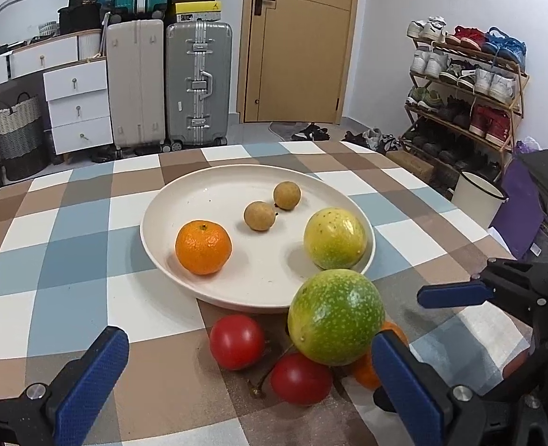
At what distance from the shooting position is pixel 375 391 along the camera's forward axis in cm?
17.4

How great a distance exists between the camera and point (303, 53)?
225.1 centimetres

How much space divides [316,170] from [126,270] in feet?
1.108

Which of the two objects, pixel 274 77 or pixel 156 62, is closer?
pixel 156 62

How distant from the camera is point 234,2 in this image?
71.21 inches

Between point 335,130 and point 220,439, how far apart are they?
106.03 inches

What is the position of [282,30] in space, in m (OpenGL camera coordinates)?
(0.106, 1.626, -2.070)

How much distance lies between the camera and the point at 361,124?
2.633 m

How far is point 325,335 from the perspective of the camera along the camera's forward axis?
146 millimetres

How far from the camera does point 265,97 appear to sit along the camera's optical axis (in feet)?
7.854

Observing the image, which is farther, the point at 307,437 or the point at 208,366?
the point at 208,366

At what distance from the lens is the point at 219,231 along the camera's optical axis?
0.249 metres

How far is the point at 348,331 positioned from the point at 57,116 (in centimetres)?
195.4

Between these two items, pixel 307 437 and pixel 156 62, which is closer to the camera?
pixel 307 437

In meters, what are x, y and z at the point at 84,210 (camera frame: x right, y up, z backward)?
(-0.245, 0.020, -0.321)

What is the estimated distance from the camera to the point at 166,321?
8.36 inches

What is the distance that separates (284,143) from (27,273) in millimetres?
492

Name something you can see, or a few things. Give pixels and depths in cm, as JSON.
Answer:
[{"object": "shoe rack", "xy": [466, 90], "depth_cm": 133.4}, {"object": "white bucket", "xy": [476, 194], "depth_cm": 119.4}, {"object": "yellow-green fruit", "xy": [334, 238], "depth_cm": 25.0}, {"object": "large green fruit", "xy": [336, 316], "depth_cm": 14.7}, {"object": "cream plate", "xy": [210, 194], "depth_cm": 35.6}]
